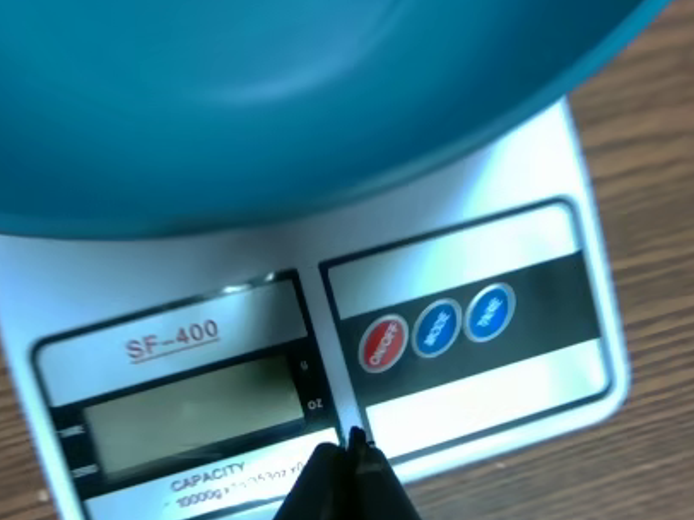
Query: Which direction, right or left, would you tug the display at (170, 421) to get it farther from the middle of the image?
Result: left
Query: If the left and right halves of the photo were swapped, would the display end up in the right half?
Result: yes
